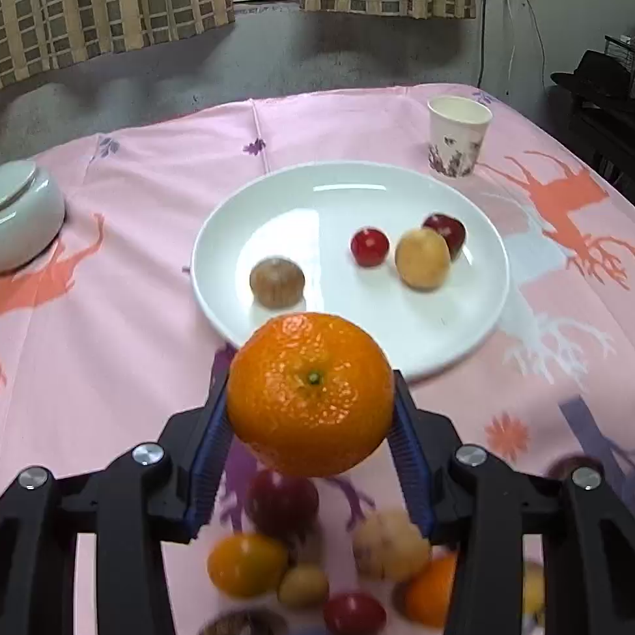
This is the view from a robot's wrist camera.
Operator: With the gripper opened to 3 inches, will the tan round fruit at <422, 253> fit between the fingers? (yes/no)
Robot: Yes
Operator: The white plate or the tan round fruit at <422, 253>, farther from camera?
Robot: The white plate
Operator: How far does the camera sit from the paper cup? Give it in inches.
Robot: 15 inches
